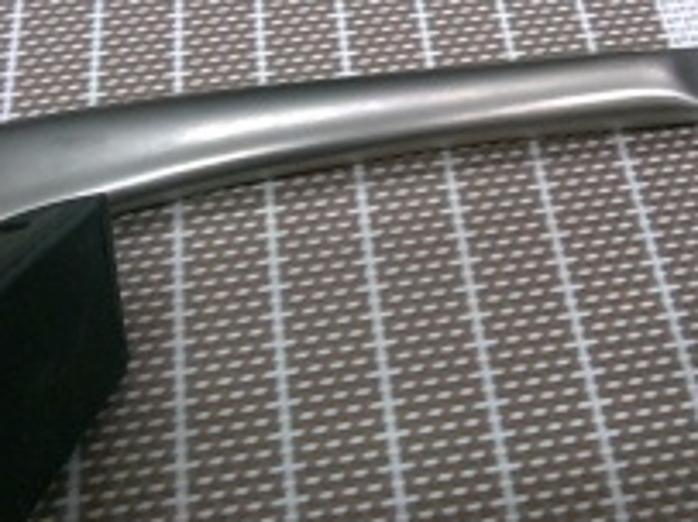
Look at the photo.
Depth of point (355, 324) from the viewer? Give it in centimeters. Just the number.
9.9
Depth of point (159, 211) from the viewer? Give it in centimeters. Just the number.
10.7
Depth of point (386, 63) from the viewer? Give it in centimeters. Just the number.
11.3
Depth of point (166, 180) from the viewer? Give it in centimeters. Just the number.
10.4
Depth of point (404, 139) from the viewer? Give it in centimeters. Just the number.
10.4
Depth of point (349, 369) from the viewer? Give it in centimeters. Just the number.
9.7
